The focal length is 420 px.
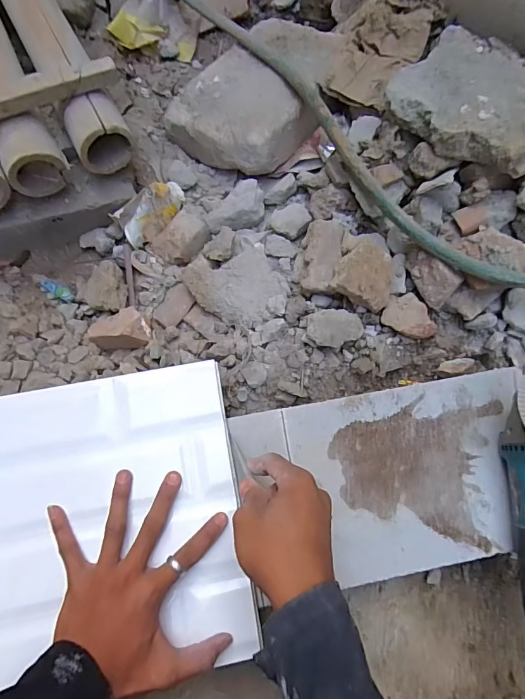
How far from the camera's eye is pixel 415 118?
20.85 inches

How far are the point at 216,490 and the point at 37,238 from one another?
0.47 meters

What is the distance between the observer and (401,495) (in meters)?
0.47

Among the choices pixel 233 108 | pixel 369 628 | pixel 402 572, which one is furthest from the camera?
pixel 233 108

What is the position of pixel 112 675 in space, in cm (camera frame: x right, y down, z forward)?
(-12.8, 27.9, 35.6)

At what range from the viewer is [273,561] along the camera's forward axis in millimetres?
303

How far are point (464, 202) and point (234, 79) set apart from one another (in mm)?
398

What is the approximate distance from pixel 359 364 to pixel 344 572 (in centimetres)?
24.2

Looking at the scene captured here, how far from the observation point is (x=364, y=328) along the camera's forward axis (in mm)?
554

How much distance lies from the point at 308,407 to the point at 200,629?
0.813ft

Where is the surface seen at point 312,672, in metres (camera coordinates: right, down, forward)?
(0.031, 0.202, 0.260)

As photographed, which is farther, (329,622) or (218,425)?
(218,425)

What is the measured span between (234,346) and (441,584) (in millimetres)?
402

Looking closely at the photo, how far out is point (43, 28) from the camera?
1.911ft

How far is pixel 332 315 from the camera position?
1.708 feet

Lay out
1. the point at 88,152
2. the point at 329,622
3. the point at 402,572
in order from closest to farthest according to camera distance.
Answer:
the point at 329,622 < the point at 402,572 < the point at 88,152

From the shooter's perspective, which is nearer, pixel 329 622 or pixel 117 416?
pixel 329 622

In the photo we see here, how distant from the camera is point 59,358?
1.905 ft

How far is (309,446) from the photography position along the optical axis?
0.48 m

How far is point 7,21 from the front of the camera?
2.076ft

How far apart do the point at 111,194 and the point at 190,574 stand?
1.693ft

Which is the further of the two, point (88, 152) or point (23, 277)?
point (23, 277)

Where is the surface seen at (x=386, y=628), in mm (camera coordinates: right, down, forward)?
(150, 336, 501)
